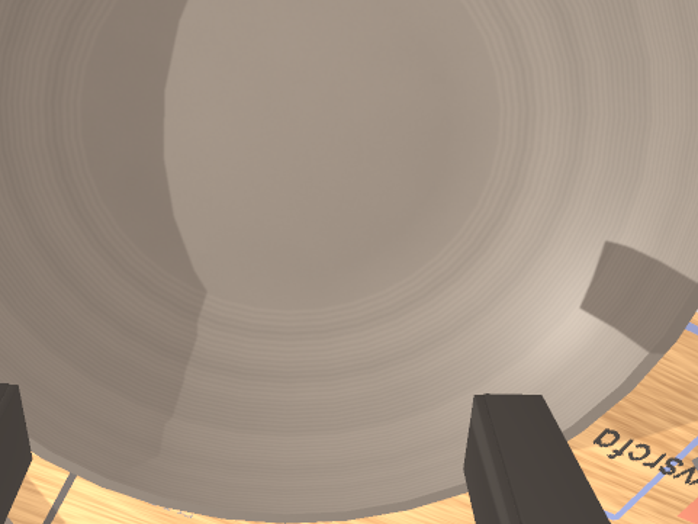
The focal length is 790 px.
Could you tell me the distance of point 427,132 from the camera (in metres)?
0.165

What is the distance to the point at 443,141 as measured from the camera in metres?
0.166

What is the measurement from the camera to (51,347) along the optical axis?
0.169 metres

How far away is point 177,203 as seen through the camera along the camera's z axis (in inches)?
6.72

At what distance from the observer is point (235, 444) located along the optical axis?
0.600 feet

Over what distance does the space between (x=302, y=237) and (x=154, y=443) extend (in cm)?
5.7

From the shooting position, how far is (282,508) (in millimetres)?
178

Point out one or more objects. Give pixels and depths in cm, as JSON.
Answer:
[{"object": "bowl", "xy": [288, 142], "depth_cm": 16.5}]

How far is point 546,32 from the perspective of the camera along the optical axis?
15.0cm

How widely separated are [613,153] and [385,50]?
49mm

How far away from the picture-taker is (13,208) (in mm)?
159

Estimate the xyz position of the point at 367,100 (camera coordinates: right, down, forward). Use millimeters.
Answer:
(4, -33, 161)

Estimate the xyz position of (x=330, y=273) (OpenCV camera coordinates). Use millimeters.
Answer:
(-4, 3, 182)

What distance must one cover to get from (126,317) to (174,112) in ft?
0.162
